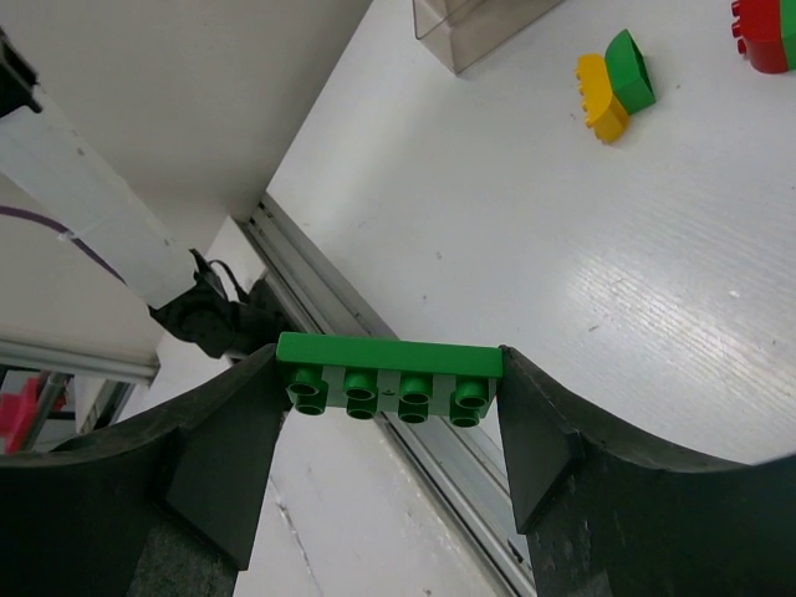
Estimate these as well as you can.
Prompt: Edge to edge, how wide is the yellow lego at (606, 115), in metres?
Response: 0.022

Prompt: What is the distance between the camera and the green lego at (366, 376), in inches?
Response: 5.3

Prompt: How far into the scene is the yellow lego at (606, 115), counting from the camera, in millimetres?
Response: 339

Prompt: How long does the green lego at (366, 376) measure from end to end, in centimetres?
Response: 6.0

